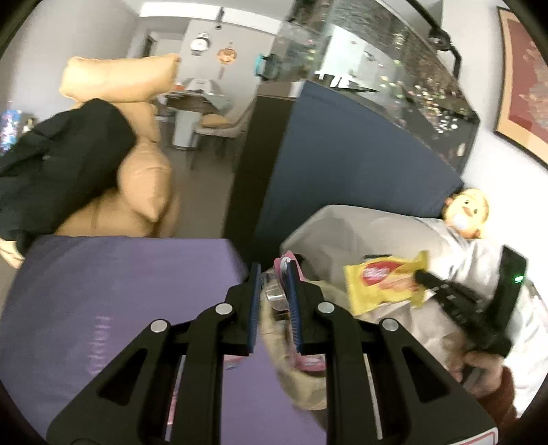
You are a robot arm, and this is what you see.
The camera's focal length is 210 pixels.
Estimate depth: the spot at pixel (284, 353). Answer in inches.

11.6

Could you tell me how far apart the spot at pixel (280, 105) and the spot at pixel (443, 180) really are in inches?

29.8

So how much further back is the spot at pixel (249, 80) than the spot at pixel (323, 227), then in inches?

120.2

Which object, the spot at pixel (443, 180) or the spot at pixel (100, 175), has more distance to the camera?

spot at pixel (443, 180)

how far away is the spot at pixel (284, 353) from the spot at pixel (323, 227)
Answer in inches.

13.2

